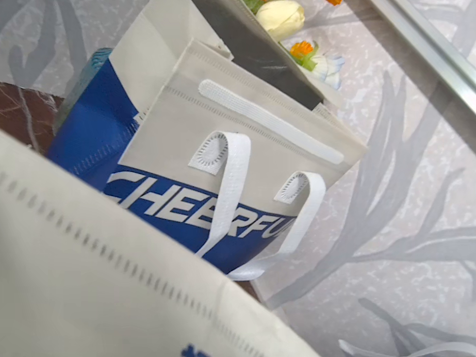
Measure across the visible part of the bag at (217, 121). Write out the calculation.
Physical size ≈ 18.8 cm
Edges: (115, 48), (322, 196)
Size in pixels = sqrt((322 - 115)^2 + (196 - 48)^2) = 254 px
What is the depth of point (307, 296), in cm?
55.3
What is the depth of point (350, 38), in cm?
52.6
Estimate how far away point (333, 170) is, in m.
0.299
